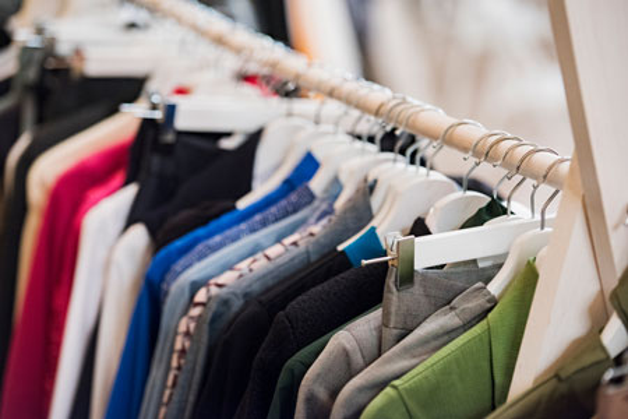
**Distance of the clothes hanger at pixel column 479, row 238 from the lens? Write numbers in words.**
One hundred fifty-eight centimetres

**What's the straight distance from the patterned garment at pixel column 239, row 232 over to the clothes hanger at pixel column 479, row 238? Write numbers in words.**
Forty-four centimetres

**Can you estimate how far the hanger clip at pixel column 398, row 259 is from the spot at pixel column 190, row 250? Write numbers in words.**
Forty-eight centimetres

**Looking at this photo, what's the depth of the spot at pixel column 223, row 111? Write numbers in words.**
Two hundred twenty-two centimetres

**How much extra distance from the camera does the patterned garment at pixel column 239, row 232 have compared with the white plastic hanger at pixel column 525, row 243? Write numbers in words.**
Thirty-six centimetres

